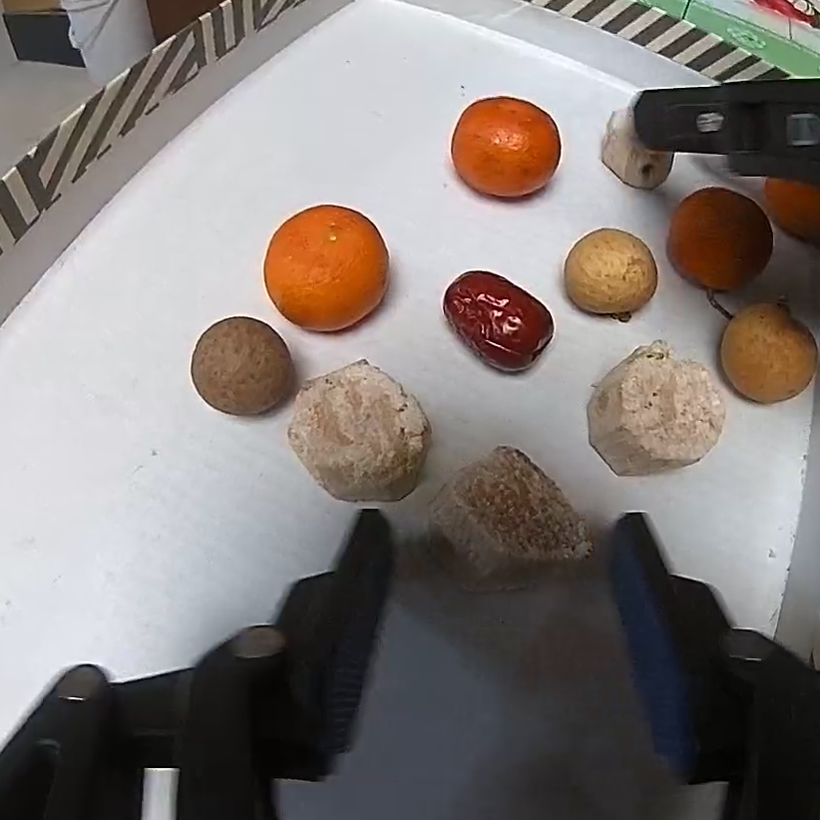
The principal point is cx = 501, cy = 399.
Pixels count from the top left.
Where in 3D space is the red date, relative to the camera? Use the camera axes x right, y down, z forward and give the answer in centimetres.
Answer: (0.0, -1.5, 14.3)
